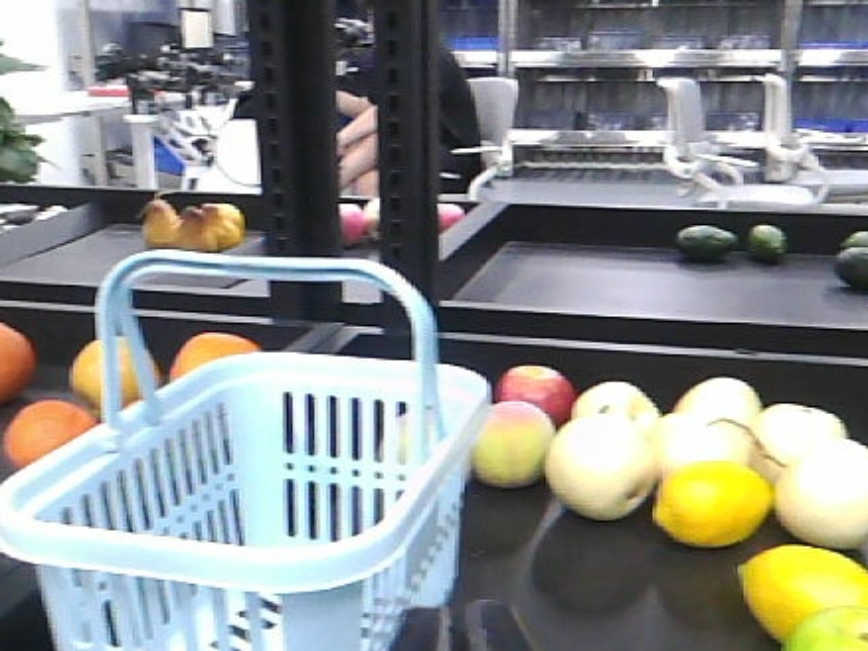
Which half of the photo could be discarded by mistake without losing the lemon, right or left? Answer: Left.
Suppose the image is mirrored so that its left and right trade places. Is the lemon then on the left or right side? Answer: Left.
